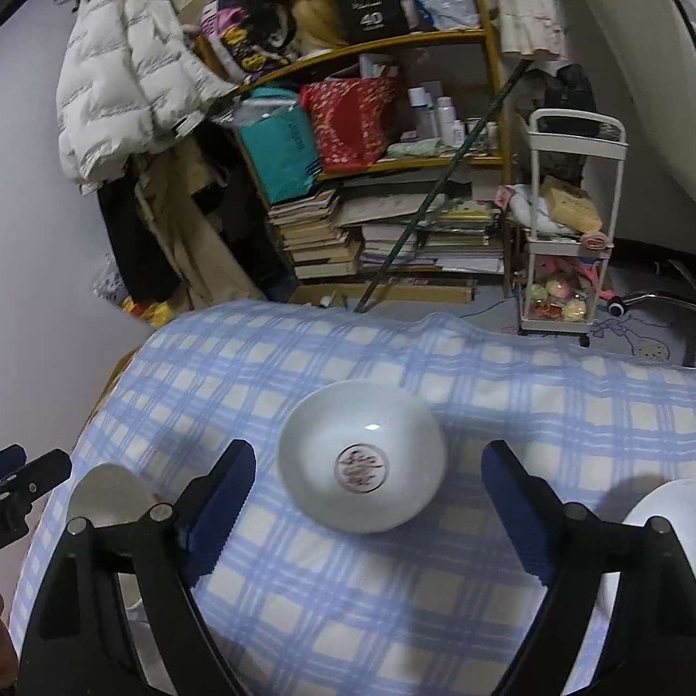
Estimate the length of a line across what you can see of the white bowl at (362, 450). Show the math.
Real size ≈ 11.2 cm
Edges: (277, 456), (446, 456)
Apparent size = 446 - 277 = 169 px
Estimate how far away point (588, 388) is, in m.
0.240
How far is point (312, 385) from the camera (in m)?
0.309
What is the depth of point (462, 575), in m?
0.170
